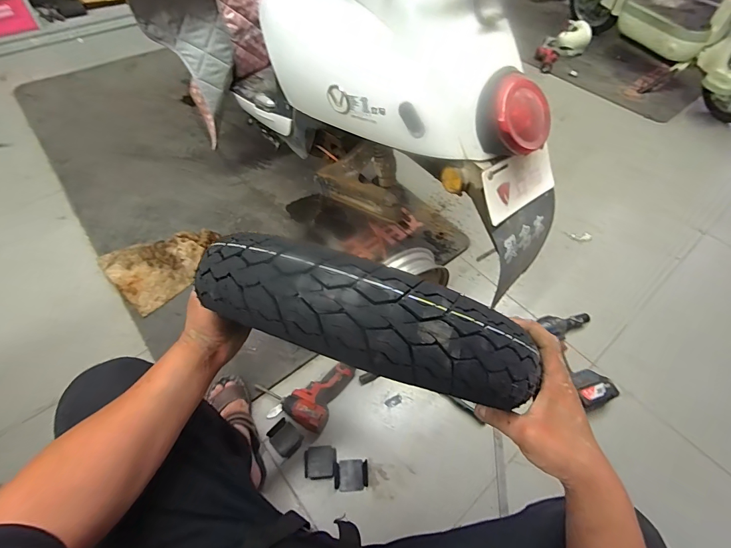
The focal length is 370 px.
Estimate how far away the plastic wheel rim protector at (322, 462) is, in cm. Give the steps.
Edge pixels: (320, 445), (320, 479)
Physical size: about 7.6 cm
Size in pixels = 479 - 445 = 34 px
Distance = focal length * physical size / size in pixels = 370 * 7.6 / 34 = 82.7 cm
